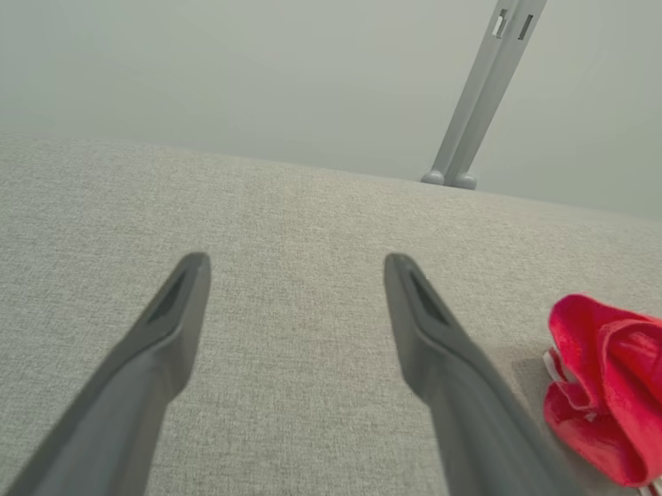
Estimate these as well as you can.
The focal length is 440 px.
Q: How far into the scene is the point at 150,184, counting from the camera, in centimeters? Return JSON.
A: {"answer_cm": 32.6}
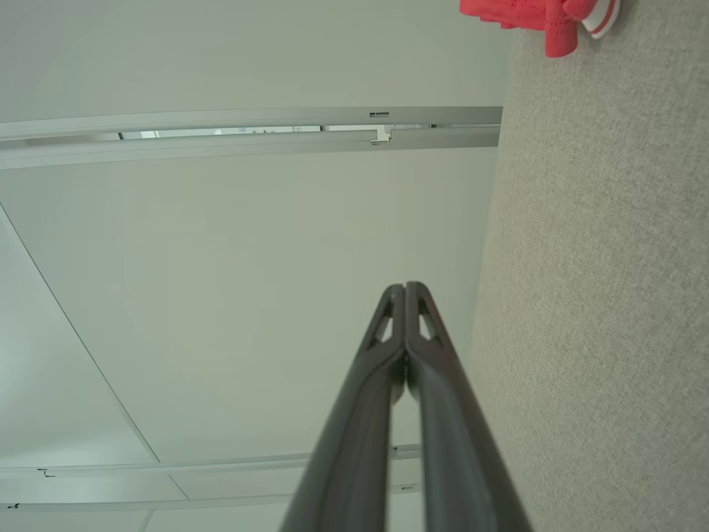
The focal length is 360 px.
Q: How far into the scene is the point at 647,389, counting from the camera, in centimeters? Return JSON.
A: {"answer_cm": 15.7}
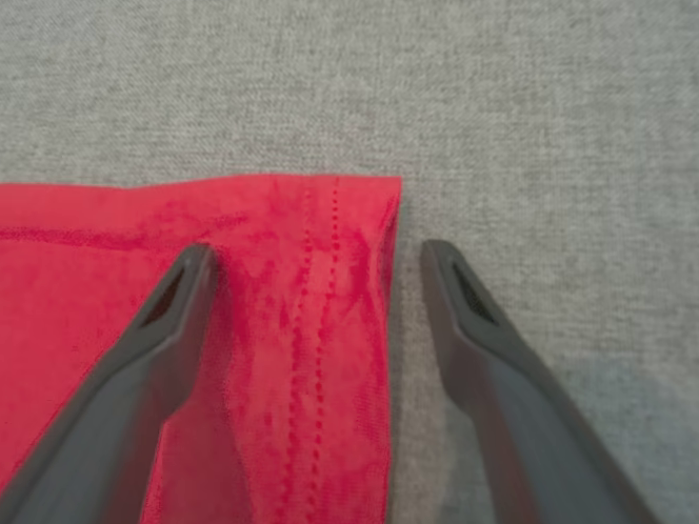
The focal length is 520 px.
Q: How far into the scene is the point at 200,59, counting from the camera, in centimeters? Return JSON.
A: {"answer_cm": 12.0}
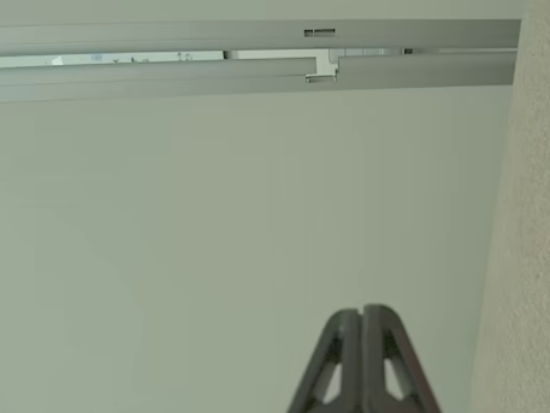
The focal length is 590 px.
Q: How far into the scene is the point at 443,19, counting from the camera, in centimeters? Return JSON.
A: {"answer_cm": 68.4}
